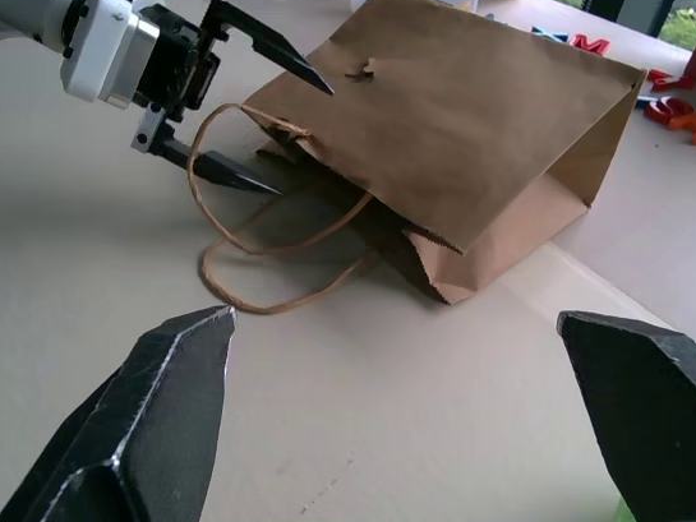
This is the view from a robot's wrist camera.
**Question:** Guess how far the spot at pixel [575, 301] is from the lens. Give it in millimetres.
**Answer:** About 276 mm

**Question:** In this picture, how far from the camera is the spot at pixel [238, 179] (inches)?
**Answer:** About 12.6 in

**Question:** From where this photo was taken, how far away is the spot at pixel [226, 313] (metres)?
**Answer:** About 0.099 m

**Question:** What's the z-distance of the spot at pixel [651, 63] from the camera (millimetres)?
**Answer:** About 551 mm

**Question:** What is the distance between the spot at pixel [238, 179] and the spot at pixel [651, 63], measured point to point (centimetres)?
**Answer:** About 50.0 cm

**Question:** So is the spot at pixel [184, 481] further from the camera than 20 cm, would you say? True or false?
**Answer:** False

